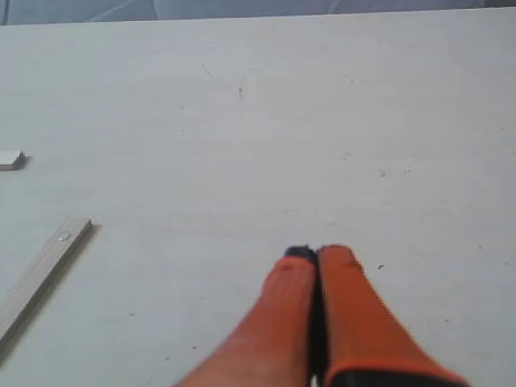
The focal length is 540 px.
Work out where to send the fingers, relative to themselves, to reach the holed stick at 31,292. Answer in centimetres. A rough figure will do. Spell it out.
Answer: left: seventeen centimetres, down: thirteen centimetres, forward: eighteen centimetres
